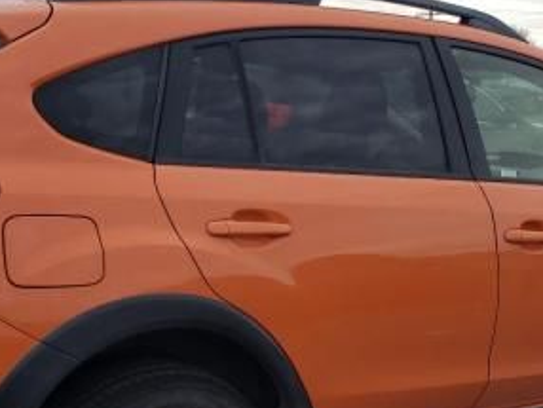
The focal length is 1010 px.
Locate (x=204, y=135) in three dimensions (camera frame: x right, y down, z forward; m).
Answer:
(-0.18, -0.18, 2.75)

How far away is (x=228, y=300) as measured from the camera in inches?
104

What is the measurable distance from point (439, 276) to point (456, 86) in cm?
67

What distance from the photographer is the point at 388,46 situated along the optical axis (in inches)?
127

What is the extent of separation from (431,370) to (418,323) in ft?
0.61

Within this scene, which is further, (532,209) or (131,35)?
(532,209)

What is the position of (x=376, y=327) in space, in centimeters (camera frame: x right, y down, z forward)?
(31, 36, 294)

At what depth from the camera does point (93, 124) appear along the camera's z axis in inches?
102

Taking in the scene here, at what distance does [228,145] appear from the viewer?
278cm

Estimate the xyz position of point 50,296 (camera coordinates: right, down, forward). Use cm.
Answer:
(-53, 22, 239)

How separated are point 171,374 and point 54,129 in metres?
0.70

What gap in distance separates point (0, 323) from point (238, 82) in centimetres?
98

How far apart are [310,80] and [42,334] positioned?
1.14 meters

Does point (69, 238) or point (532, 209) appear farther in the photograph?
point (532, 209)

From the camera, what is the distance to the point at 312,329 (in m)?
2.80

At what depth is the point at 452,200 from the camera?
3145mm

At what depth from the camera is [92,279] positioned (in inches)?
96.2

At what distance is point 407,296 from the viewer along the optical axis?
2989 millimetres

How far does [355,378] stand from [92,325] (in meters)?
0.88

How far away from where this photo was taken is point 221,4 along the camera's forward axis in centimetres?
292
